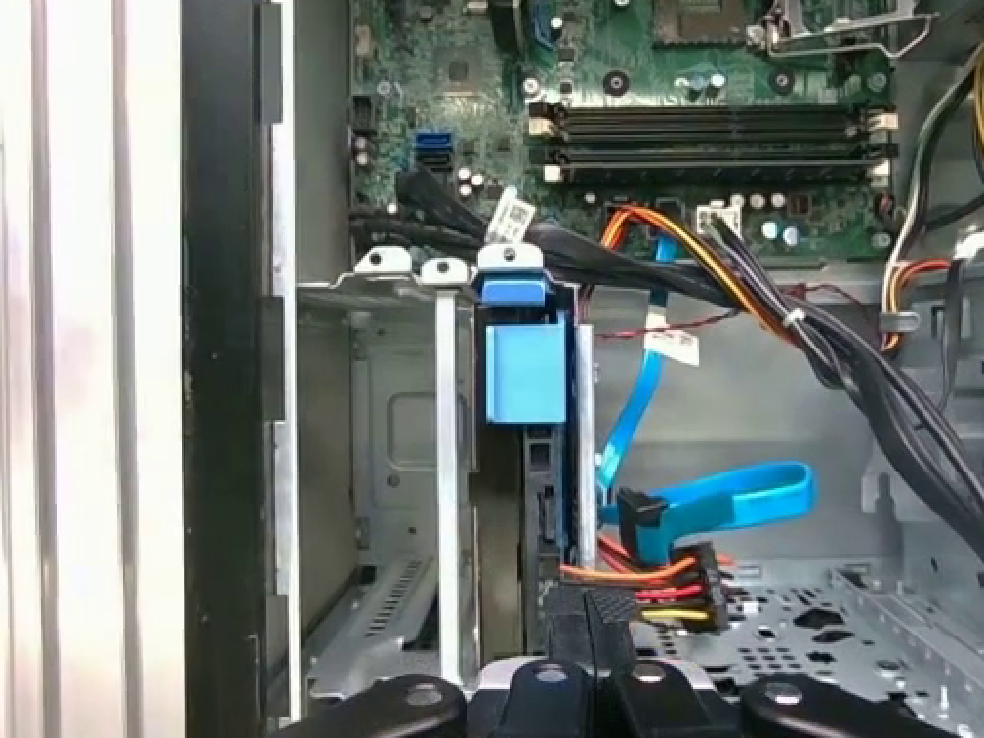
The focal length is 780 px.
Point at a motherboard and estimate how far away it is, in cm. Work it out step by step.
Position in the image: (565, 2)
Edge pixels: (354, 55), (885, 55)
Span in the image = 885 − 354 = 531 px
Actual span ≈ 23.8 cm
Distance from the camera = focal length × actual span / span in the image = 780 × 23.8 / 531 = 35.0 cm
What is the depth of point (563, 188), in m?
0.347
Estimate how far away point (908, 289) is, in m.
0.324
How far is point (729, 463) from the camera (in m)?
0.364
